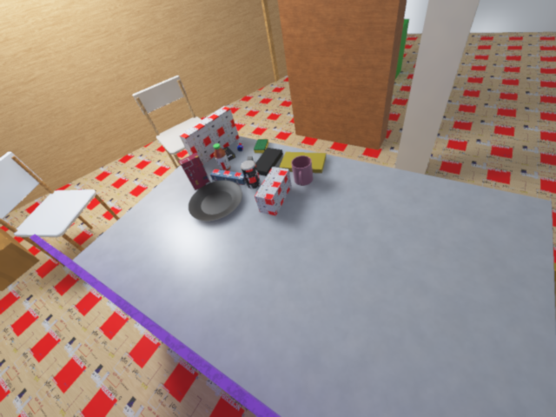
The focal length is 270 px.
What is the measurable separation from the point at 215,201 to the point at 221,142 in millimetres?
408

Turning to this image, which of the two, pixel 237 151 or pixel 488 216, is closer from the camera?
pixel 488 216

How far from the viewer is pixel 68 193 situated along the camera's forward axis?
81.94 inches

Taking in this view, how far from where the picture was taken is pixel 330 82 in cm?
228.8

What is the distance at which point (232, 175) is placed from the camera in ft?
4.148

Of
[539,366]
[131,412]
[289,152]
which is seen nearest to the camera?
[539,366]

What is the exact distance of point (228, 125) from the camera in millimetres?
1446

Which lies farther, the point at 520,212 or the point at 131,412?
the point at 131,412

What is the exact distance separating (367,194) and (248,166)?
514 mm

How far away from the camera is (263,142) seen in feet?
4.655

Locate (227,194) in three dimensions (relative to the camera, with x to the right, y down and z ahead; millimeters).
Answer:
(-235, -66, 1229)

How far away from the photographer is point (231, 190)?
123.3 cm

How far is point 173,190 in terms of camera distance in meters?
1.319

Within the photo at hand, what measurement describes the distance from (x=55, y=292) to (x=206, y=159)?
1717mm

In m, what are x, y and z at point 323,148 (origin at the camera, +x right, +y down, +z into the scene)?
(0.459, -0.598, 2.669)

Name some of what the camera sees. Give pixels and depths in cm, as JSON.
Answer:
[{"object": "box", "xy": [195, 171], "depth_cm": 122.8}, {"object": "bottle", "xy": [221, 158], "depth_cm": 129.0}, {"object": "can", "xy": [250, 174], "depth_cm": 115.8}]

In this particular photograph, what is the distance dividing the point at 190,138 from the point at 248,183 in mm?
388

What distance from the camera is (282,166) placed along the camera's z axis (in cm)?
126.3
